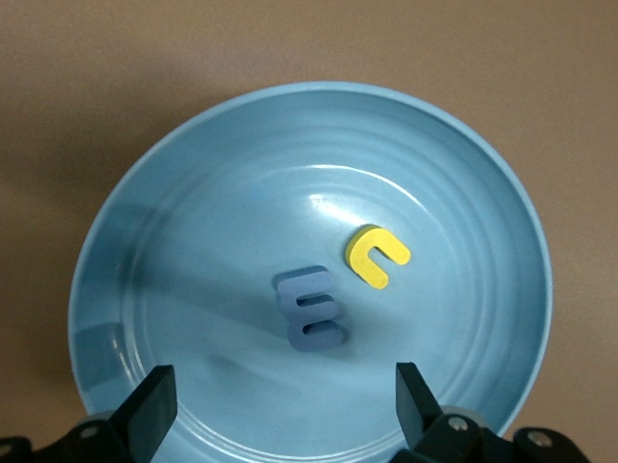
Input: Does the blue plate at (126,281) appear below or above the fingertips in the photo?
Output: above
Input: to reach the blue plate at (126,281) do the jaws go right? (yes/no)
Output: no
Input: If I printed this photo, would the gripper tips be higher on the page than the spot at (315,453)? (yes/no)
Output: yes
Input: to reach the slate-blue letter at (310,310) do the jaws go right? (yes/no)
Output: yes
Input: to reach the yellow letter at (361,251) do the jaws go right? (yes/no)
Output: yes
